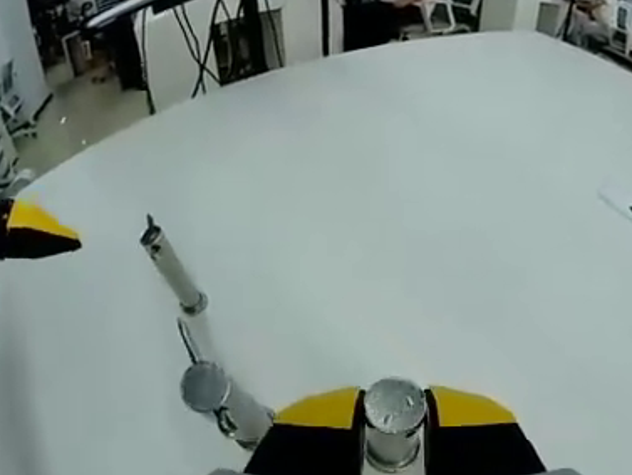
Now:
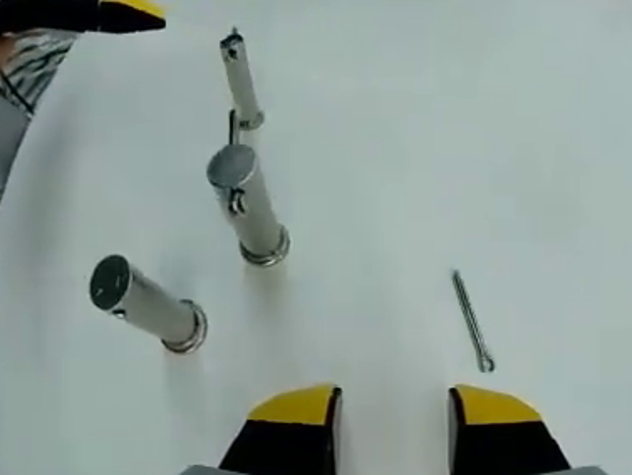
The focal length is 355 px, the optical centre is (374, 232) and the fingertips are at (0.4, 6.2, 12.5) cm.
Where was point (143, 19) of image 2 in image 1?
[55, 241]
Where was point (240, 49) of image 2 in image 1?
[162, 241]
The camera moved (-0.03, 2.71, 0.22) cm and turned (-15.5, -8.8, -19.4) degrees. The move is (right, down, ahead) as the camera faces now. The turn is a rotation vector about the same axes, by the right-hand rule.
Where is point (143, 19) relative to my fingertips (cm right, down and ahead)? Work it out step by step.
Match in image 1: (55, 241)
Lens distortion: too large to triangulate
Estimated depth ~ 13.7 cm
Right of the camera ~ -12.7 cm
Down from the camera ~ -11.7 cm
From the fingertips = (right, down, depth) - fingertips = (-12.7, -11.7, 13.7) - (0.4, 6.2, 12.5) = (-13.1, -17.9, 1.2) cm
Between the fingers? no
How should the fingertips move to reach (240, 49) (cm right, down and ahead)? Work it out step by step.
Match in image 1: (162, 241)
Lens distortion: too large to triangulate
Estimated depth ~ 15.9 cm
Right of the camera ~ -7.1 cm
Down from the camera ~ -9.6 cm
From the fingertips = (right, down, depth) - fingertips = (-7.1, -9.6, 15.9) - (0.4, 6.2, 12.5) = (-7.5, -15.8, 3.4) cm
Between the fingers? no
